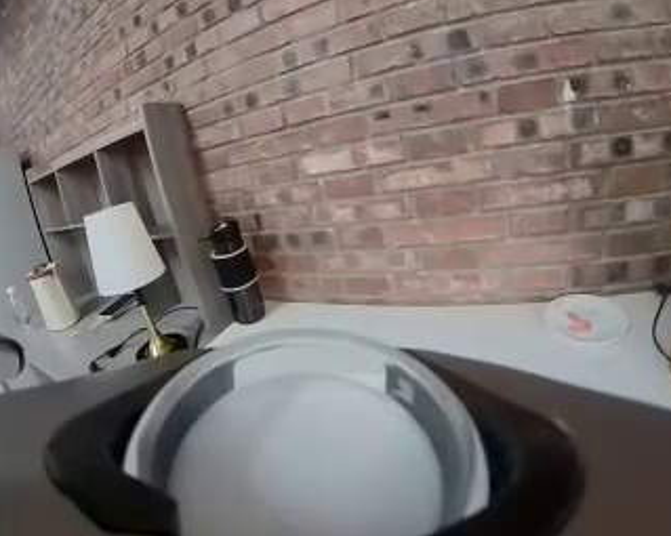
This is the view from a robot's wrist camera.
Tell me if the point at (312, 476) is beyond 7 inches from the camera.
no
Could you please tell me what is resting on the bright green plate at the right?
The plate is actually white, and it has a small pinkish-red item on it.
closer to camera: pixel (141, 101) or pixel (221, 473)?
Should be pixel (221, 473).
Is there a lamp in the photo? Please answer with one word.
Yes
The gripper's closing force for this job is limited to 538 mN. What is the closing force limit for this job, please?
538 mN
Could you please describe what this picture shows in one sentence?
A wrist or gripper camera looks past a dark gripper part with a round, pale, cup-like center toward a white tabletop against a brick wall, with a lamp, a grey shelf unit, a dark bottle and a plate in view.
